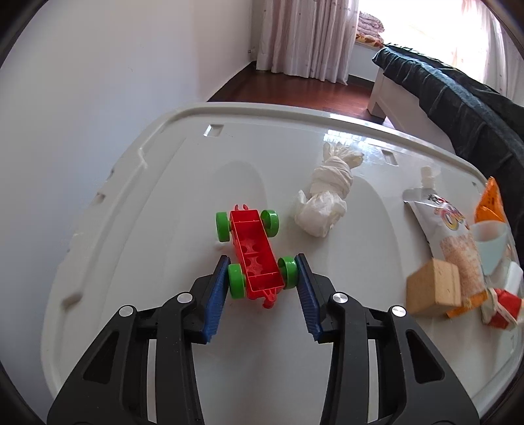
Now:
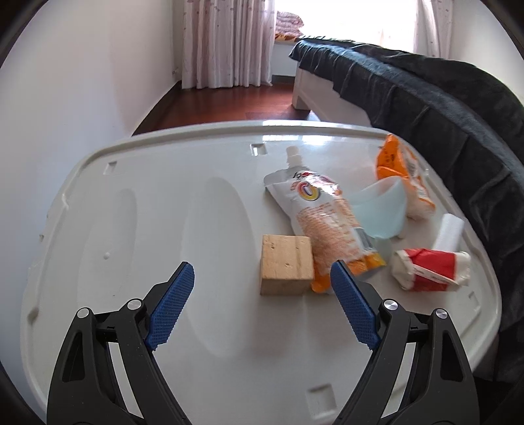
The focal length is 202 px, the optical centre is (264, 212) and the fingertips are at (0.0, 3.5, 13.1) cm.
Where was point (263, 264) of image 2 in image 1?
[435, 287]
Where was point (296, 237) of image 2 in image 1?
[451, 265]
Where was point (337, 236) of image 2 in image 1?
[472, 270]
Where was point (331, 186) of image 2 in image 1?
[462, 218]
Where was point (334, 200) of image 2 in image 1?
[468, 234]
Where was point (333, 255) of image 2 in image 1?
[469, 287]
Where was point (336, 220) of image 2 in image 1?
[470, 254]
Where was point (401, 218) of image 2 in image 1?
[499, 260]
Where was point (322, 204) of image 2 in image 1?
[460, 235]
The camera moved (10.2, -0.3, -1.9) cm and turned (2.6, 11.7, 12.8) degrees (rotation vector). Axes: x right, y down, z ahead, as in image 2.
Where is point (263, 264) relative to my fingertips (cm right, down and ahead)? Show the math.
In image 1: (435, 287)
Lens distortion: too large to triangulate
Depth by eye ≈ 12.8 cm
Right of the camera = (x - centre x) · depth / focal length = (263 - 264) · 12.8 / 202 = -0.1 cm
Down from the camera = (y - centre y) · depth / focal length = (264 - 212) · 12.8 / 202 = 3.3 cm
Offset = (right, down, depth) - fingertips = (-0.1, 3.3, 12.8) - (0.0, 3.5, 13.1) = (-0.1, -0.2, -0.3) cm
Between the fingers? yes
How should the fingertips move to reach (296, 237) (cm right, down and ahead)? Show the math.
In image 1: (451, 265)
Lens distortion: too large to triangulate
Depth by eye ≈ 14.2 cm
Right of the camera = (x - centre x) · depth / focal length = (296 - 264) · 14.2 / 202 = 2.2 cm
Down from the camera = (y - centre y) · depth / focal length = (237 - 212) · 14.2 / 202 = 1.8 cm
Offset = (right, down, depth) - fingertips = (2.2, 1.8, 14.2) - (0.0, 3.5, 13.1) = (2.2, -1.7, 1.1) cm
Between the fingers? no
